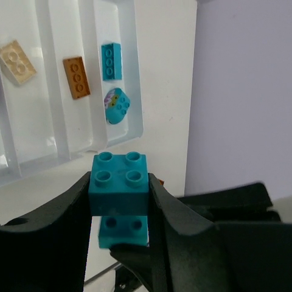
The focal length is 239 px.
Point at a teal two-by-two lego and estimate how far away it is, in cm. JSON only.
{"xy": [119, 173], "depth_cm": 13.5}
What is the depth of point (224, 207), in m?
0.189
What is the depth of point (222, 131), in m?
0.733
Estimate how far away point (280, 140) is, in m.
0.642
